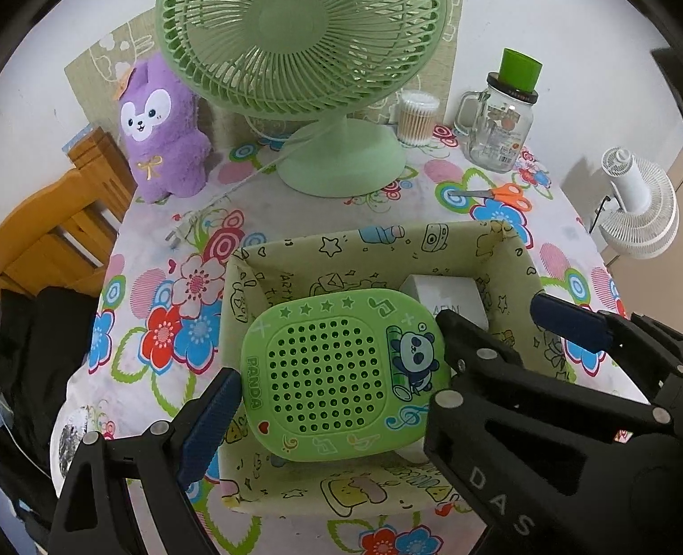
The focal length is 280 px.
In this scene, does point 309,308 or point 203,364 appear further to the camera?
point 203,364

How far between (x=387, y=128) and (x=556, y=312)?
0.387m

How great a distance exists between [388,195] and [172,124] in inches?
11.45

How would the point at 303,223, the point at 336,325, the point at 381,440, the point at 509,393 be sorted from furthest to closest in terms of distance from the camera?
the point at 303,223
the point at 336,325
the point at 381,440
the point at 509,393

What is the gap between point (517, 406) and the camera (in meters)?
0.058

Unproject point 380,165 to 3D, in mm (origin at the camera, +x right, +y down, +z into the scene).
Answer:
(49, -142, 324)

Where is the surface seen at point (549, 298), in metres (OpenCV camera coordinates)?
(0.115, 0.009, 0.119)

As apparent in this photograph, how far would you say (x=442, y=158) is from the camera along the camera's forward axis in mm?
354

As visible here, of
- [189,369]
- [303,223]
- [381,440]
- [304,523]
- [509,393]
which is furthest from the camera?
[303,223]

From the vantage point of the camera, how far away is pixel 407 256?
176mm

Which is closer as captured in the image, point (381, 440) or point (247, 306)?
point (381, 440)

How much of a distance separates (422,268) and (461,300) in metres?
0.036

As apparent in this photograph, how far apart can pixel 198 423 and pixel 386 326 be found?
83 millimetres

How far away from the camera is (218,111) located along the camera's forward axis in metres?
0.339

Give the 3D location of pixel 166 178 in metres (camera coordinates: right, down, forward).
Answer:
(-0.236, -0.139, 0.301)

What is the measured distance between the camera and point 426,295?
0.175 metres

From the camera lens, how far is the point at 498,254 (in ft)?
0.576

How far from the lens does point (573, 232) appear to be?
0.287m

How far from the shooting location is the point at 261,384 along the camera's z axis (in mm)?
107

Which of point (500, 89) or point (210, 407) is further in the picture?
point (500, 89)

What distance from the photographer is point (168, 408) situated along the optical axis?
0.201 meters

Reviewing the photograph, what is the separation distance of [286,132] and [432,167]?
0.235 metres

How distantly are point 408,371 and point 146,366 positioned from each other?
0.865 feet
